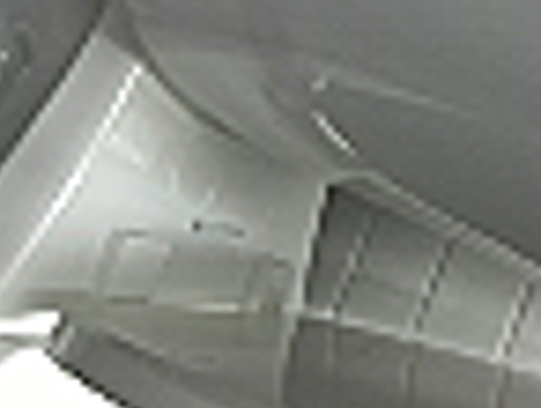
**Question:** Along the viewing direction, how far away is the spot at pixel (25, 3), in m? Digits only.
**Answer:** 0.51

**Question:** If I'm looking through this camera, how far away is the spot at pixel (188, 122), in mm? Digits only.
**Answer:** 379

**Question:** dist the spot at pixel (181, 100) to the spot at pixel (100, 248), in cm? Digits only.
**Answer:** 9

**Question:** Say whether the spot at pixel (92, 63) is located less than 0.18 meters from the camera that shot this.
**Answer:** No

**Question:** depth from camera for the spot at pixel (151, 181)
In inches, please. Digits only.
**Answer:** 15

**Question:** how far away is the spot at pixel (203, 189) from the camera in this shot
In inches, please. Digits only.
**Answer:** 16

